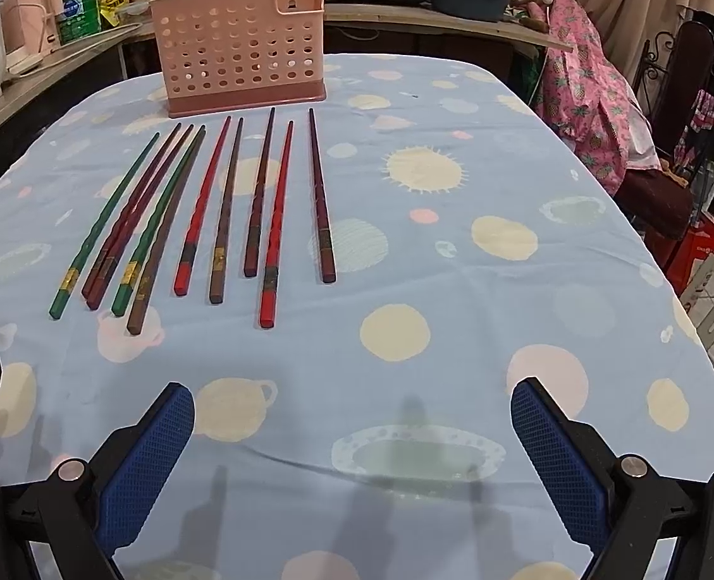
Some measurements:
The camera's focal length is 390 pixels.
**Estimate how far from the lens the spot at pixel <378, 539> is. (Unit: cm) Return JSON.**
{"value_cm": 13.1}

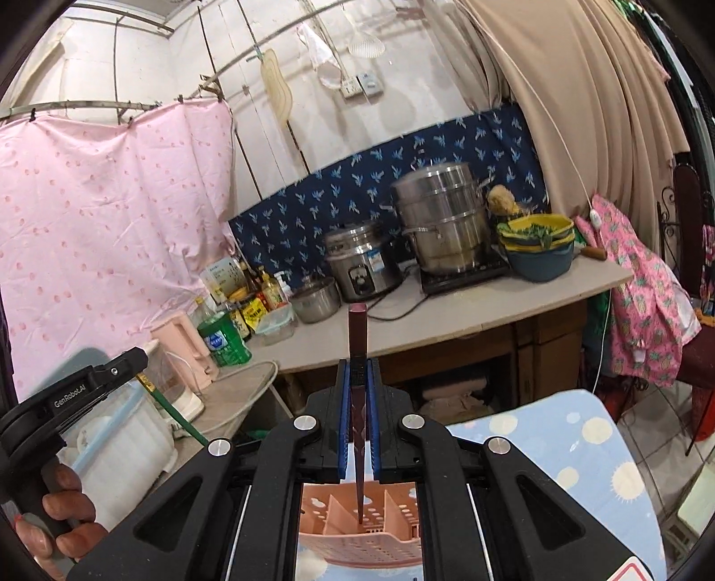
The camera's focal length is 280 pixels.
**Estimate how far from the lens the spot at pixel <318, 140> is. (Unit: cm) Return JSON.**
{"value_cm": 112.2}

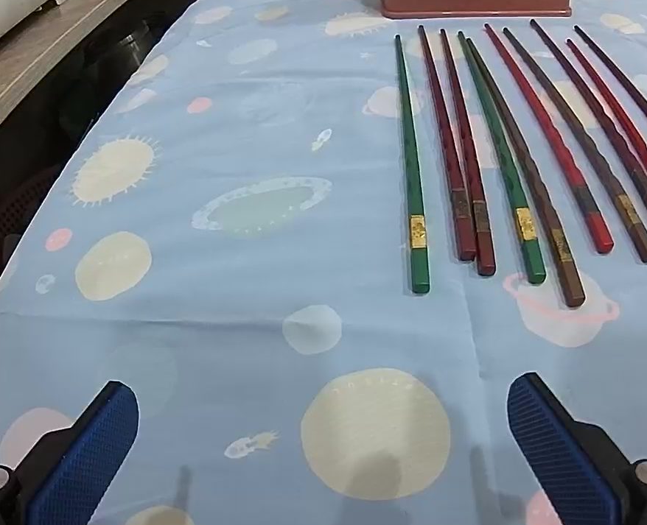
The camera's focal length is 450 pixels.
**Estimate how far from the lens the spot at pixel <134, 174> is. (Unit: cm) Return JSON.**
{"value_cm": 27.6}

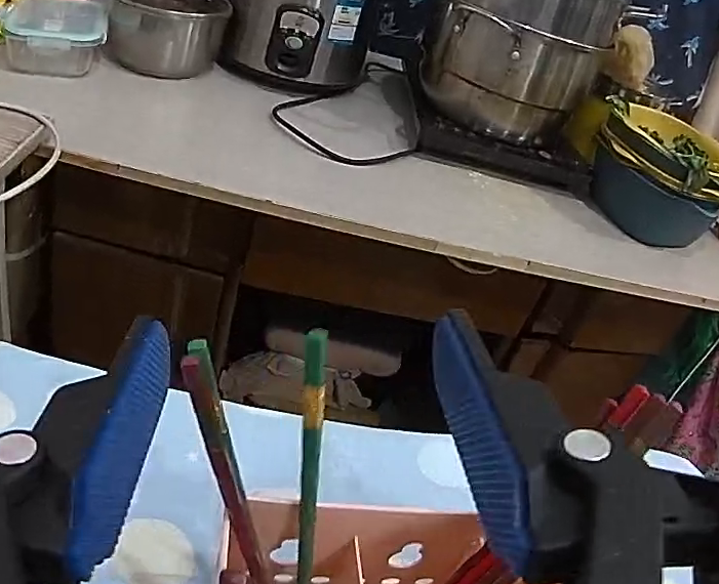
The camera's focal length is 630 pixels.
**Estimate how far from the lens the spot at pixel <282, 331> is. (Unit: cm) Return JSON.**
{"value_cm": 119.1}

